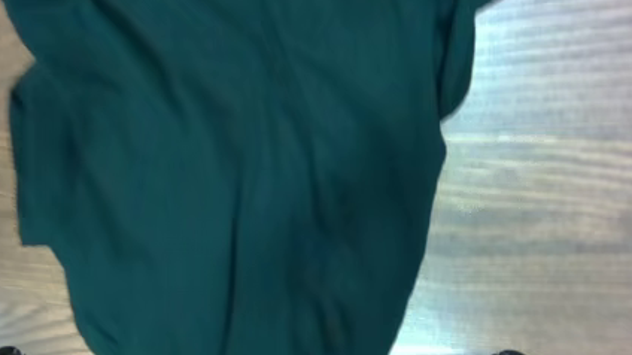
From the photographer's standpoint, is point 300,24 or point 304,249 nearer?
point 300,24

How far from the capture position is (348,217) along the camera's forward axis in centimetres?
37.3

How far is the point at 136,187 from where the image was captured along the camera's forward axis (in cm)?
39.8

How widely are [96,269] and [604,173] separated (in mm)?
403

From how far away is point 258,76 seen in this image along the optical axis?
375 mm

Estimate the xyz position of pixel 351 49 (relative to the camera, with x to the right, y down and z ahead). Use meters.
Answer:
(0.022, -0.085, 0.331)

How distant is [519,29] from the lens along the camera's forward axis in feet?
1.158

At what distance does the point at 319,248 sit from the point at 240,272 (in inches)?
2.72

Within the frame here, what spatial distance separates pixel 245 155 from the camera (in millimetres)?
384

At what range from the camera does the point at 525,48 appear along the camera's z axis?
0.354 metres

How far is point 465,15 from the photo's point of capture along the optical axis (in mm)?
314

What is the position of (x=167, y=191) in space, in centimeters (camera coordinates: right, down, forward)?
(-12.5, 1.2, 39.5)

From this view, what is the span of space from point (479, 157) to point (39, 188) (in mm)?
368

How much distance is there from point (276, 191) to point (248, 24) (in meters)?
0.131

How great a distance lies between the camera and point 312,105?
1.187 feet

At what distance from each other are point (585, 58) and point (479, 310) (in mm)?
190

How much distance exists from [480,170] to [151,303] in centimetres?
28.6

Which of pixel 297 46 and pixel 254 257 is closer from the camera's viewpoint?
pixel 297 46

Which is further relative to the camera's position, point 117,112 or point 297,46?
point 117,112

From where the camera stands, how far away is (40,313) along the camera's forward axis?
42.8 centimetres

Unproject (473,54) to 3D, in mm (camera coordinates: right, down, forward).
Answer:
(102, -81, 336)
